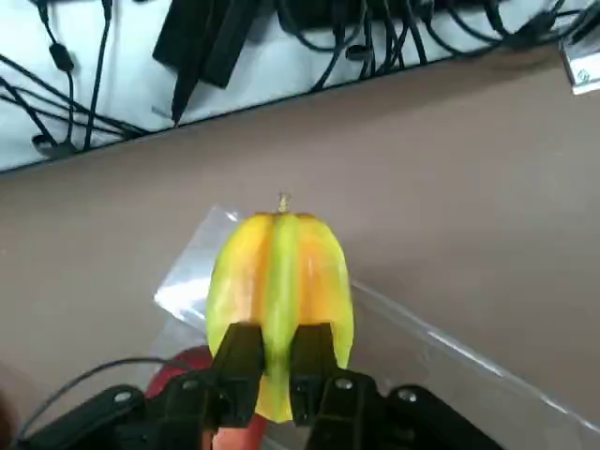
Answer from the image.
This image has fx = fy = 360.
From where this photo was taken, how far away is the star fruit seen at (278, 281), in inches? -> 5.7
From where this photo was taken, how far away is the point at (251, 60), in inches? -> 15.5
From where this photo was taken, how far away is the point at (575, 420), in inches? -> 13.7
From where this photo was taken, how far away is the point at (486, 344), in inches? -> 14.1
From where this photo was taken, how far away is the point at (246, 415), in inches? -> 4.6
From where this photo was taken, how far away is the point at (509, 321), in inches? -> 14.2
